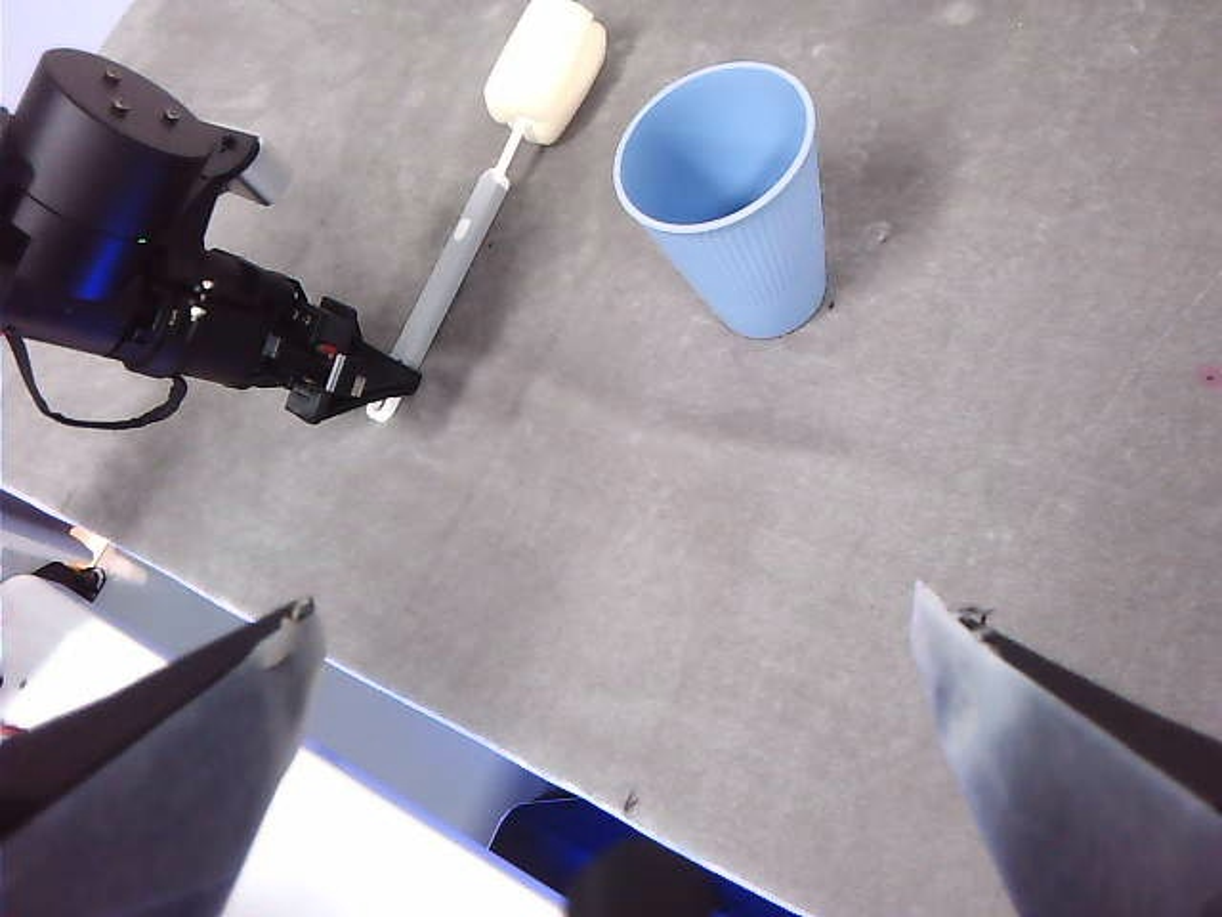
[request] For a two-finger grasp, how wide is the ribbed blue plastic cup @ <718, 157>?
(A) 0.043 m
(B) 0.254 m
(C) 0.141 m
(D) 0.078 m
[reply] (D) 0.078 m
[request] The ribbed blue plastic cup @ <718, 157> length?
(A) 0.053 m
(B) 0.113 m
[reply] (B) 0.113 m
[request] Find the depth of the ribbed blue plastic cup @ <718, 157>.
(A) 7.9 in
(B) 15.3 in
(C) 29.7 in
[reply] (B) 15.3 in
